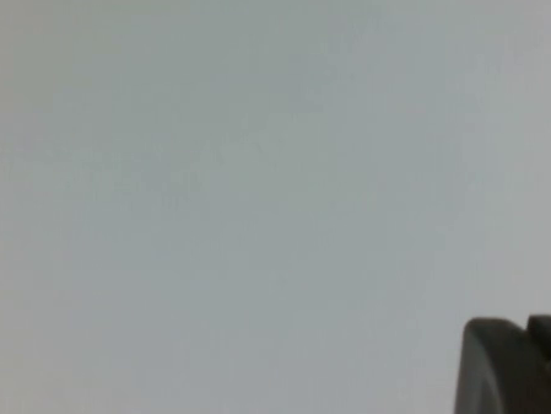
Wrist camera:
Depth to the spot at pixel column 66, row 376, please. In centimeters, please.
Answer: 36.9 cm
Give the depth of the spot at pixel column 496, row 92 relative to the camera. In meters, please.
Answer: 0.378 m
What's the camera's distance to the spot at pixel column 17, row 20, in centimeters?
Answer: 37.0 cm
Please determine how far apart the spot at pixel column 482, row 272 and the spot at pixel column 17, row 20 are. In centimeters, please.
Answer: 26.6 cm
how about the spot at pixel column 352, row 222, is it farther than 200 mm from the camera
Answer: Yes
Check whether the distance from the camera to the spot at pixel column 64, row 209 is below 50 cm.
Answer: Yes
